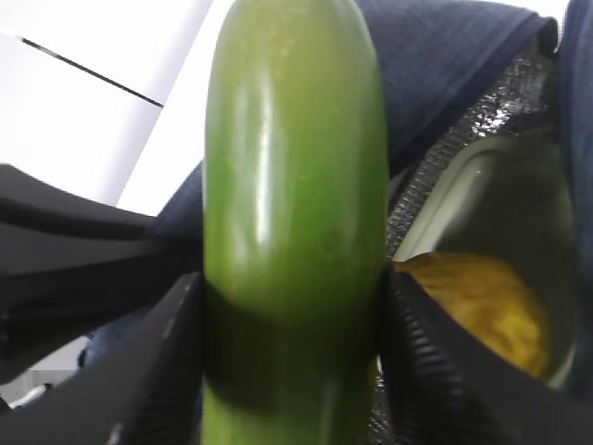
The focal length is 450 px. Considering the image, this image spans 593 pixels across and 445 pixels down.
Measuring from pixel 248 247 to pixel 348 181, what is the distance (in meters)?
0.03

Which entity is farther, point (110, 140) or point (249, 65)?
point (110, 140)

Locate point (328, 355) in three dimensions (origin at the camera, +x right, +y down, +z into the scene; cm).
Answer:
(0.7, 3.4, 10.2)

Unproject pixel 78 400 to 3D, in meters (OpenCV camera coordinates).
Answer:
(-0.031, 0.027, 0.065)

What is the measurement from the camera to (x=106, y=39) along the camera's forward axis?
59.2 cm

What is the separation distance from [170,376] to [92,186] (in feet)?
2.03

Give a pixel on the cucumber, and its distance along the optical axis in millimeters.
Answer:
[292,233], 97 millimeters

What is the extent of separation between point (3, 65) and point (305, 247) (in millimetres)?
575

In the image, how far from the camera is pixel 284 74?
0.10 metres

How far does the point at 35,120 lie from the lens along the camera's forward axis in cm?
56.8

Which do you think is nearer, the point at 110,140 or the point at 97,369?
the point at 97,369

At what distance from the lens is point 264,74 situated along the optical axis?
97 millimetres

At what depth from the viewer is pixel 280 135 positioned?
96 mm

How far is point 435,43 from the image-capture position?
5.04 inches

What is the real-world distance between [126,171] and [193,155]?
0.17 metres

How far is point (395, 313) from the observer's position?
0.10 meters

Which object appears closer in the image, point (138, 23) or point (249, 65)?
point (249, 65)

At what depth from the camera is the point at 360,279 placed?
0.10 metres
